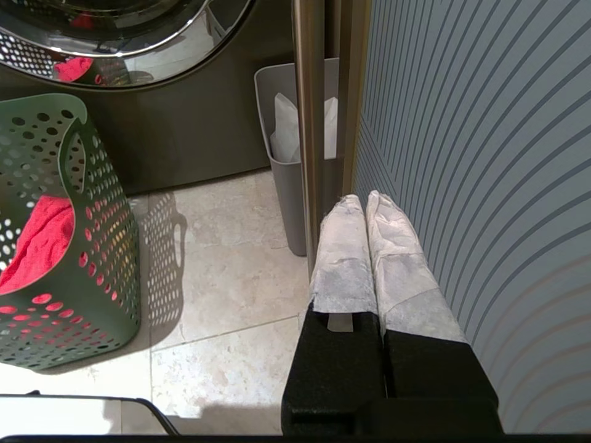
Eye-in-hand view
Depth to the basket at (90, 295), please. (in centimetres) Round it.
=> 62 cm.
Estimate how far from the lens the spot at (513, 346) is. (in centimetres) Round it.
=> 24 cm.
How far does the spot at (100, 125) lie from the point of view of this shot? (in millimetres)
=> 796 mm.
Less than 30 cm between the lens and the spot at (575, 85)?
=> Yes.
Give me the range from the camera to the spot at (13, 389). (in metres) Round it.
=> 0.73 m.
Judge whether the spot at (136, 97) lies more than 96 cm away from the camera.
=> No.
